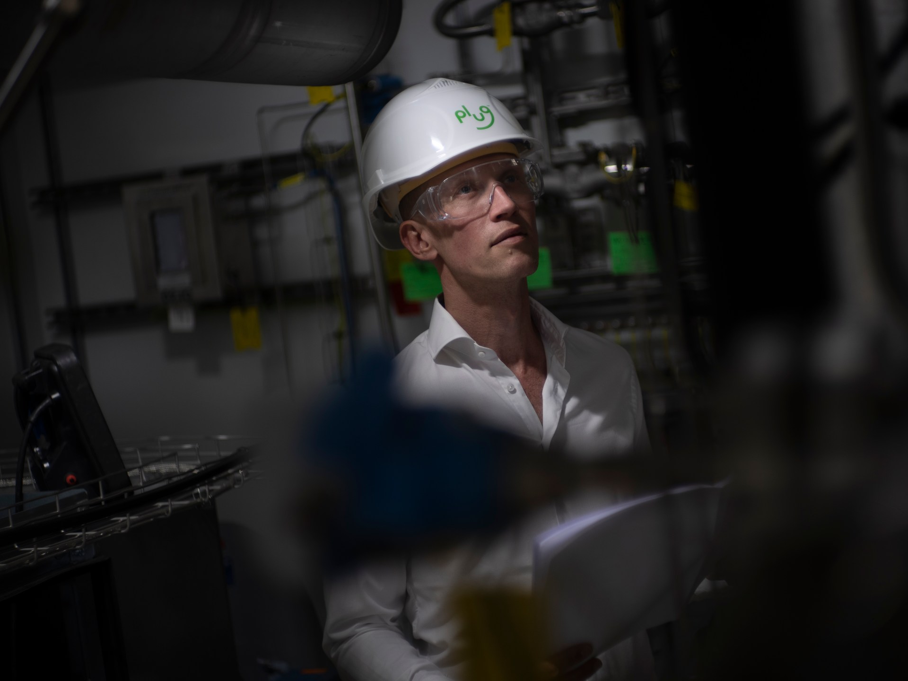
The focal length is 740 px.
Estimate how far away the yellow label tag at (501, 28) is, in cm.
209.4
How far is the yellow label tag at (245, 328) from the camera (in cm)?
269.7
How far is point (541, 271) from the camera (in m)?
2.170
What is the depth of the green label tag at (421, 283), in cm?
207.4
